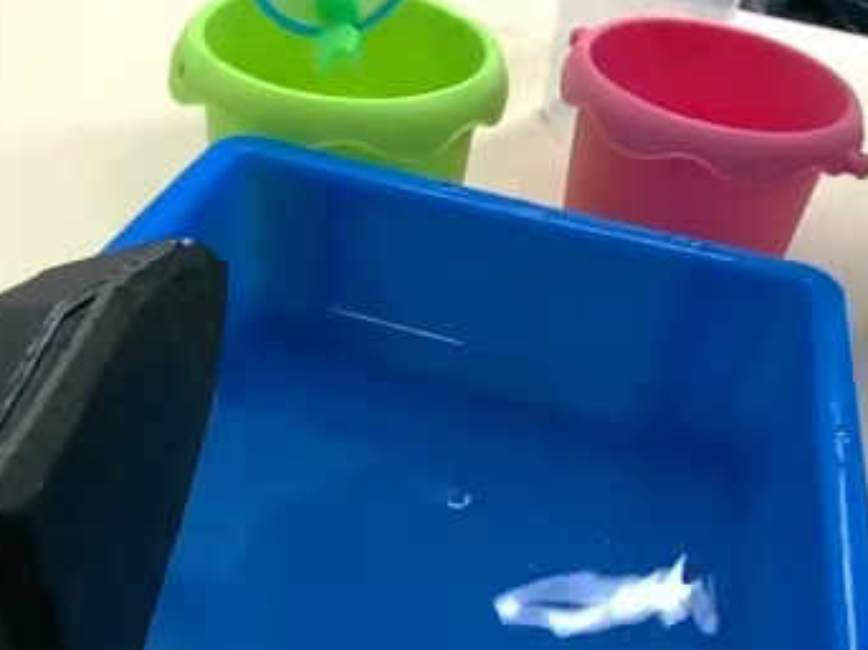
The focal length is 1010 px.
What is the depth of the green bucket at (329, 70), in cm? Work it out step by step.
Real size: about 11.4 cm
Endpoints: (177, 45), (504, 100)
Size in pixels = sqrt((504 - 177)^2 + (100 - 45)^2) = 332 px
Distance from the camera = focal length * real size / size in pixels = 1010 * 11.4 / 332 = 34.7 cm
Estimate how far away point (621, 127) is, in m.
0.37
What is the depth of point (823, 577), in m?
0.21
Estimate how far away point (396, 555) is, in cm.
27.1
